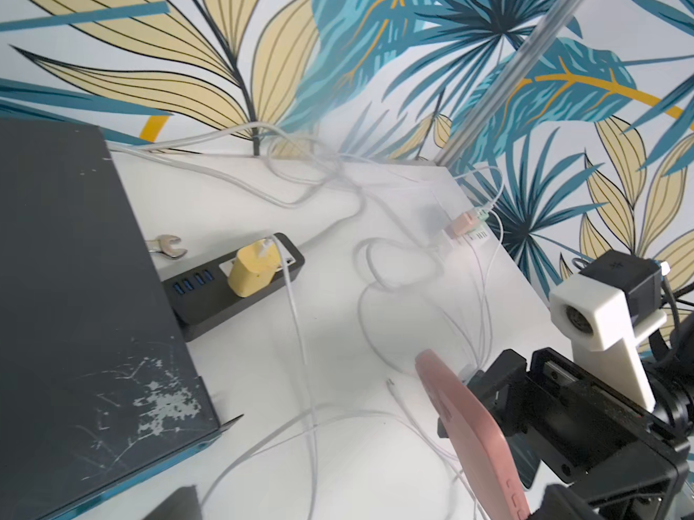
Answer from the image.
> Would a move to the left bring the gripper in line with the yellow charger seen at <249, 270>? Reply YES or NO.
YES
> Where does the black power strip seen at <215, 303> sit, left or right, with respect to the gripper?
left
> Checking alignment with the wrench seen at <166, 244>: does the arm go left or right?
left
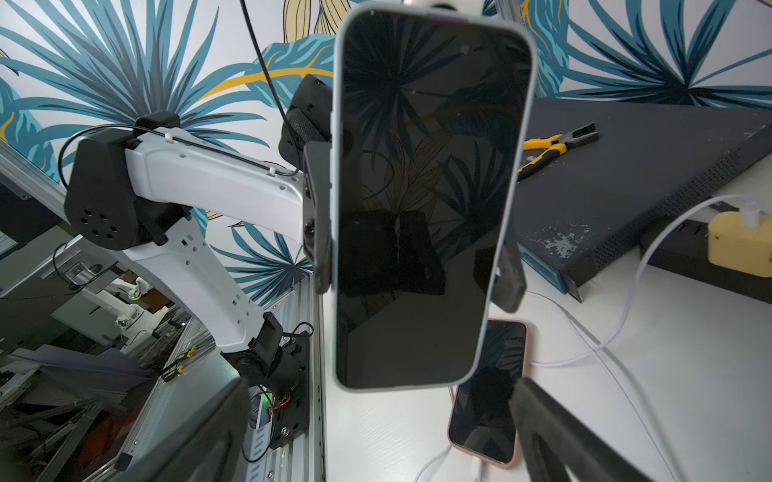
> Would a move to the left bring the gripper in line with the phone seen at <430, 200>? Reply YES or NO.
NO
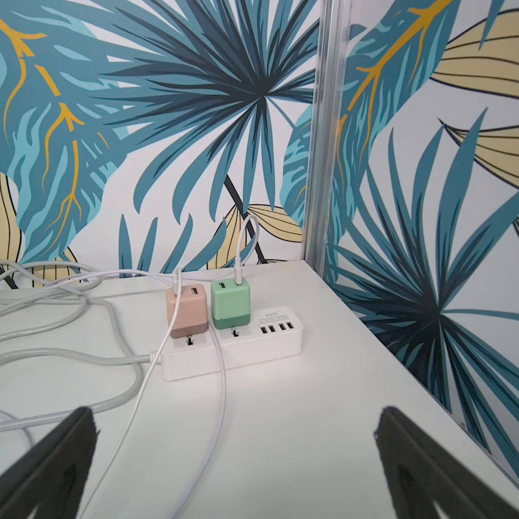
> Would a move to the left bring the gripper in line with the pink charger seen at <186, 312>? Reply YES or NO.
YES
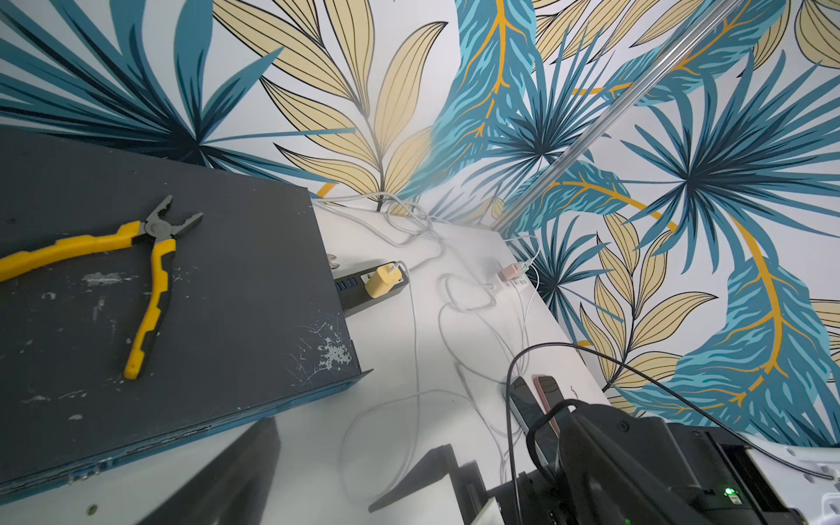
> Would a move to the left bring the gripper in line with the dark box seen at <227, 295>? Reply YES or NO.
YES
